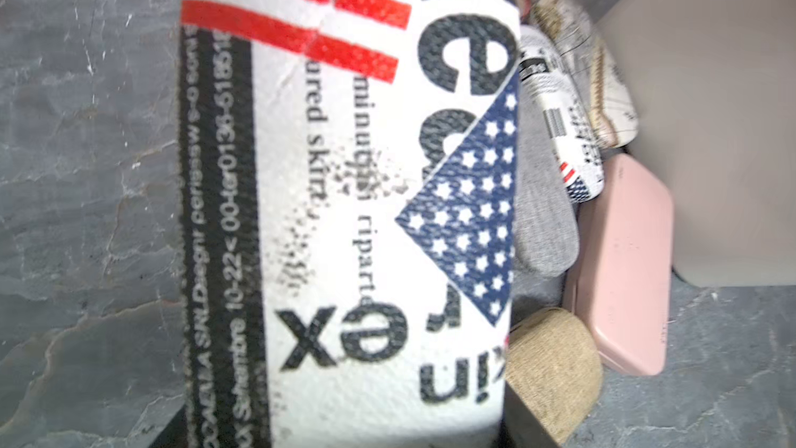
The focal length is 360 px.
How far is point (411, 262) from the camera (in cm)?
5.6
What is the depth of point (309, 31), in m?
0.054
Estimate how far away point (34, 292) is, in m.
0.183
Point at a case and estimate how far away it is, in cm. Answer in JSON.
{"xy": [351, 212], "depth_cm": 5.5}
